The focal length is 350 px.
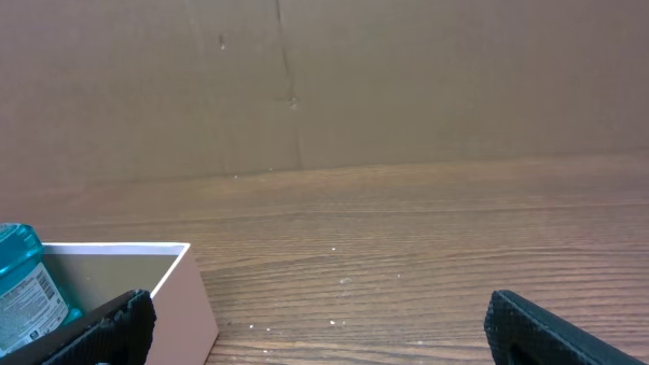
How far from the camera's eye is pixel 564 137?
1.882ft

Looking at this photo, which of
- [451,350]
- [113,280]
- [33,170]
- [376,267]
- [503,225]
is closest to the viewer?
[451,350]

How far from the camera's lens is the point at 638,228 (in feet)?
1.297

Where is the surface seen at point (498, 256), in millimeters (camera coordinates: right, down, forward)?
(187, 80, 379)

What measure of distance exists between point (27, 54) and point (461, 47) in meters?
0.717

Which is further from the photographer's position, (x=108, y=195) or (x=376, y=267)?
(x=108, y=195)

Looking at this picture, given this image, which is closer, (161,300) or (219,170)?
(161,300)

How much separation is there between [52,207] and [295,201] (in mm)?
452

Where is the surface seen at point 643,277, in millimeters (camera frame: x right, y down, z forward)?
(298, 89, 334)

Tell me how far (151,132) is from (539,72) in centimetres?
65.2

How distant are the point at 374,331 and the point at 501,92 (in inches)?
16.95

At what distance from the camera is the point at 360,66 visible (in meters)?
0.549

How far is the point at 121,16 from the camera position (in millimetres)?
541

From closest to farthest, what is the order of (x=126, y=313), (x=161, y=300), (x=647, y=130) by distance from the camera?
(x=126, y=313)
(x=161, y=300)
(x=647, y=130)

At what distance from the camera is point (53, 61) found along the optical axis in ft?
1.911

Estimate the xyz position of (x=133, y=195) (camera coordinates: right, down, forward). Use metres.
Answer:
(-0.344, 0.023, 0.616)

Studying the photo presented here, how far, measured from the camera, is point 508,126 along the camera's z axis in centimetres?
57.3

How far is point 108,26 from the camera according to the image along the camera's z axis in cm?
54.9

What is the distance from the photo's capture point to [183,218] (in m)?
0.524

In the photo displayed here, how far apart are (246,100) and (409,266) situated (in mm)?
382

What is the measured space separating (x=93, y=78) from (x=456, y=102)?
615 millimetres

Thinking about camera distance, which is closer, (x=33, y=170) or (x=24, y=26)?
(x=24, y=26)

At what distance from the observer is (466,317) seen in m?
0.313
